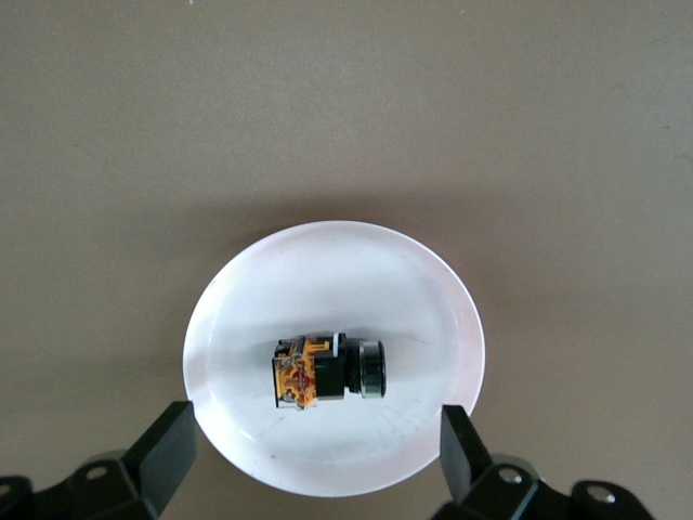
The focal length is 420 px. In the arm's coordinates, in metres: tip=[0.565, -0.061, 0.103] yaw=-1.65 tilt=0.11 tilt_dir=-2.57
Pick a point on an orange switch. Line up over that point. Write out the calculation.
Orange switch: at (325, 369)
Spot straight below the gripper: (319, 322)
Offset right in the image ~ 0.003 m
Offset up in the image ~ -0.019 m
Image right, in the arm's axes = (cos(yaw), sin(yaw)) = (cos(-1.65), sin(-1.65)) = (-0.079, -0.997)
Image up, in the arm's axes = (-sin(yaw), cos(yaw)) = (0.997, -0.079)
Move = offset right * image right + offset up * image up = 0.003 * (-0.079, -0.997) + (-0.019) * (0.997, -0.079) = (-0.019, -0.001) m
Goal = tip + move = (0.565, -0.061) + (-0.019, -0.001) = (0.546, -0.062) m
Distance to move = sqrt((-0.019)**2 + (-0.001)**2) = 0.019 m
Lined up before moving (within 0.02 m)? 0.019 < 0.02, so yes
